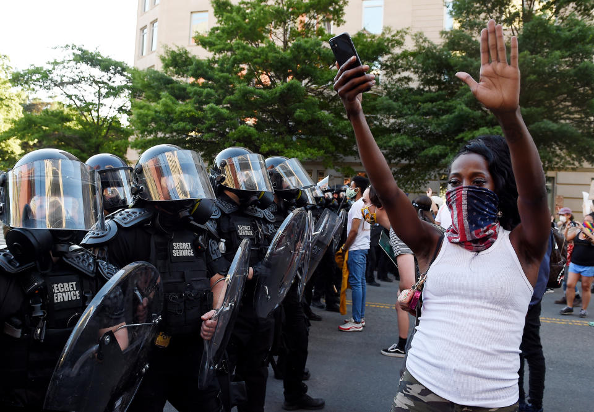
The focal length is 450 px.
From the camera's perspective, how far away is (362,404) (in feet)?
13.4

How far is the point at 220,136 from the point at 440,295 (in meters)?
16.1

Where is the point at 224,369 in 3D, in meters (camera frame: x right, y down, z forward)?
(-0.48, 1.09, 3.04)

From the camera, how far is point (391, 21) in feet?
73.9

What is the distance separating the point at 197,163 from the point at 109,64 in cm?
2278

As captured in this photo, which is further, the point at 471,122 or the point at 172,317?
the point at 471,122

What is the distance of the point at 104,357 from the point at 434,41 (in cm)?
2307

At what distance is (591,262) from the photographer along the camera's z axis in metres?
7.70

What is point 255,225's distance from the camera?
12.9 ft

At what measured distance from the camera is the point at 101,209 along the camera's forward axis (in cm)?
240

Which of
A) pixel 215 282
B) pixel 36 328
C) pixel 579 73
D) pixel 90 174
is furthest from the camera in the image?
pixel 579 73

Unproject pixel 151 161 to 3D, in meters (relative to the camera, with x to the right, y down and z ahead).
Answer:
(-0.96, -0.30, 3.02)

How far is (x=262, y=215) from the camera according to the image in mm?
4039

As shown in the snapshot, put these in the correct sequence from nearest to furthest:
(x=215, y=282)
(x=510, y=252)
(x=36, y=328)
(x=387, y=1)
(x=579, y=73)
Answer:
(x=510, y=252)
(x=36, y=328)
(x=215, y=282)
(x=579, y=73)
(x=387, y=1)

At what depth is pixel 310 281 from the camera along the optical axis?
671cm

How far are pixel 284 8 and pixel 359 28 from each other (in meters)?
6.87

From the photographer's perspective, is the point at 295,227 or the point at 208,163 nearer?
the point at 295,227

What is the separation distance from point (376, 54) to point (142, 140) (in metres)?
9.53

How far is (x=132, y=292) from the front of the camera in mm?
2021

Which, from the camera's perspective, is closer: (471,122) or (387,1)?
(471,122)

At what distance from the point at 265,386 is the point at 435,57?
51.9 feet

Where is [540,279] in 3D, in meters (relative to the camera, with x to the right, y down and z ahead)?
(1.85, 0.56, 3.45)

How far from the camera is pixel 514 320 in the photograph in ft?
5.05
